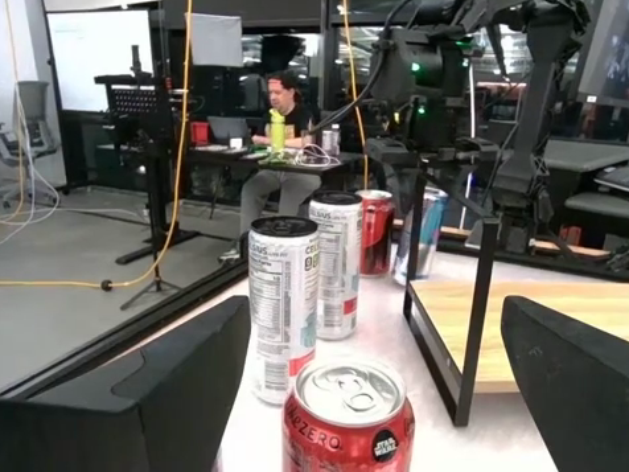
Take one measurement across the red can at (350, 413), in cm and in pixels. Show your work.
Real size ~ 6.8 cm
Endpoints: (283, 413), (412, 413)
Apparent size = 412 - 283 = 129 px
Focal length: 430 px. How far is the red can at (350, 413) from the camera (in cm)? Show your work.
Depth = focal length * real size / apparent size = 430 * 6.8 / 129 = 22.7 cm
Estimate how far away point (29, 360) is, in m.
1.864
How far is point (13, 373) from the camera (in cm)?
177.2
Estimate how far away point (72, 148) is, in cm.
452.9
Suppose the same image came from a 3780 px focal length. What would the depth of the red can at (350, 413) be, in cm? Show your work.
Depth = focal length * real size / apparent size = 3780 * 6.8 / 129 = 199.3 cm
